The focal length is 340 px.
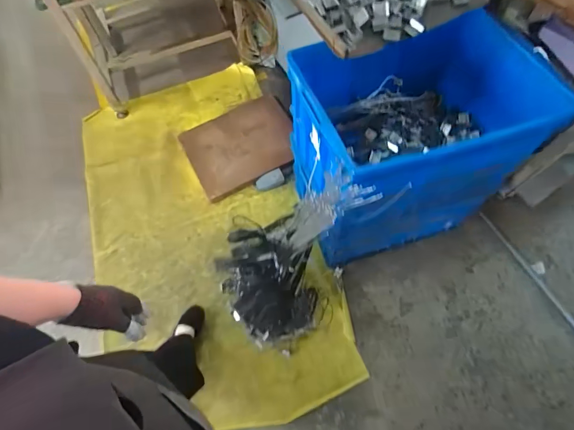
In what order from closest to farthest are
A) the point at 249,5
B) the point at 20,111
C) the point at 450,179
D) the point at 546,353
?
the point at 450,179, the point at 546,353, the point at 249,5, the point at 20,111

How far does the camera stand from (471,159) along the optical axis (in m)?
0.832

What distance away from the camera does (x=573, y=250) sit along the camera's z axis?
54.39 inches

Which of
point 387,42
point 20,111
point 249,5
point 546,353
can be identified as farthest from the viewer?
point 20,111

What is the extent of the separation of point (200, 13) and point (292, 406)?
1.976 m

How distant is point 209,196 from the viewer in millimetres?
1438

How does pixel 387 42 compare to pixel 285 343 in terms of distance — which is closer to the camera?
pixel 387 42

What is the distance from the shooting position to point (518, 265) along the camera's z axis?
4.255 ft

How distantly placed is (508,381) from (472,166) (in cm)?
74.0

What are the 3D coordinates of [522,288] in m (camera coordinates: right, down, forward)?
(0.818, 0.257, 1.261)

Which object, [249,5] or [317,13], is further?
[249,5]

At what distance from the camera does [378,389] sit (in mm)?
1119

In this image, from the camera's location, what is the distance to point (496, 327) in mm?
1216

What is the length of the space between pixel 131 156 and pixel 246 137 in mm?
557

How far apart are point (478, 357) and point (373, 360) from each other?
34.2cm

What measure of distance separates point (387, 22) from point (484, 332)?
3.405 ft

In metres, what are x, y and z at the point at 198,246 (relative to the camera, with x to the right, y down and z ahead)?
(-0.360, 0.127, 1.354)

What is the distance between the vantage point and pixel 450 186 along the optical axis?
94.7cm

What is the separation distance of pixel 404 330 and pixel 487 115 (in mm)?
723

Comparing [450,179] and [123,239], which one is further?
[123,239]

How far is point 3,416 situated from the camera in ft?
0.538

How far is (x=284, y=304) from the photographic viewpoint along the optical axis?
112.6 centimetres

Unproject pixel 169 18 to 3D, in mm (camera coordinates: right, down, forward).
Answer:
(-699, -1167, 1969)
